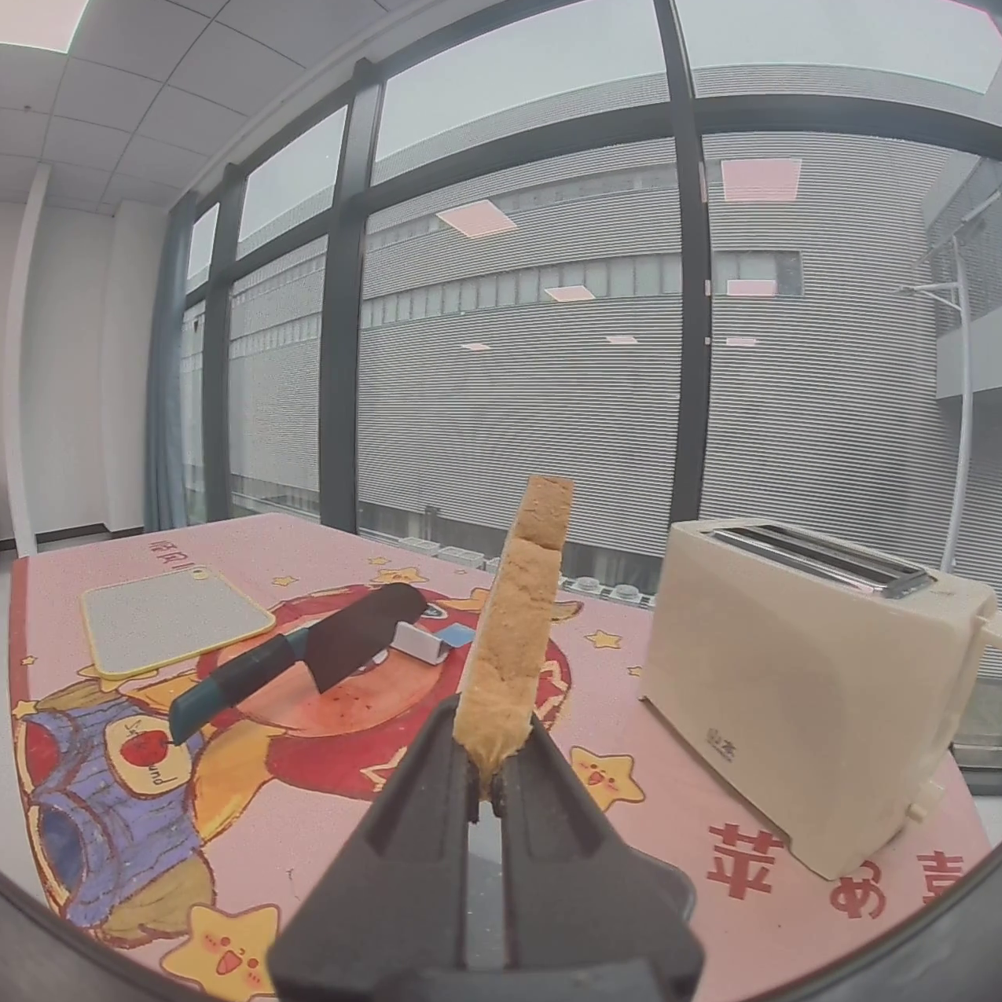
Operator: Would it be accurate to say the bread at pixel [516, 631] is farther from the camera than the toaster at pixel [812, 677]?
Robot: no
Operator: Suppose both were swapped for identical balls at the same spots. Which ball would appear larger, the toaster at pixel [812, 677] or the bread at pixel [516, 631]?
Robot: the bread
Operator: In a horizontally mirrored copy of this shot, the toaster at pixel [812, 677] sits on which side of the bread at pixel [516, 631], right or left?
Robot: left
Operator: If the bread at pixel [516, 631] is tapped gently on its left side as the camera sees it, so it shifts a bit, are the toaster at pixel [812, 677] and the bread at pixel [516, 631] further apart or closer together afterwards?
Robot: closer together
